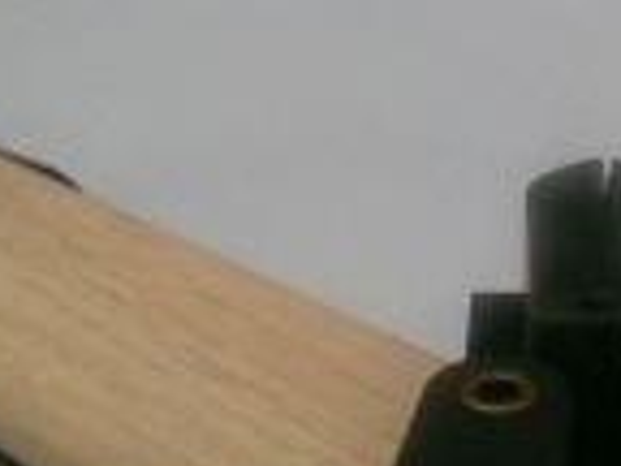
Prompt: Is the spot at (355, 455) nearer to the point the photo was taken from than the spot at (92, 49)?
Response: Yes

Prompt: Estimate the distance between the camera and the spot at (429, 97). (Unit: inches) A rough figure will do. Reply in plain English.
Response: It's about 14 in away.

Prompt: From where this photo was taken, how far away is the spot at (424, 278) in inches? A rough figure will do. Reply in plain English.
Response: Somewhere near 11 in.

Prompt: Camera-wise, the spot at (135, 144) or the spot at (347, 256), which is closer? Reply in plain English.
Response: Pretty sure it's the spot at (347, 256).

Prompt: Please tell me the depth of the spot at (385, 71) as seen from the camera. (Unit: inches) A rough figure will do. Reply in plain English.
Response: Approximately 14 in.

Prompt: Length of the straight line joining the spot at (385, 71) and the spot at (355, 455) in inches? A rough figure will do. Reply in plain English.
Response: approx 11 in

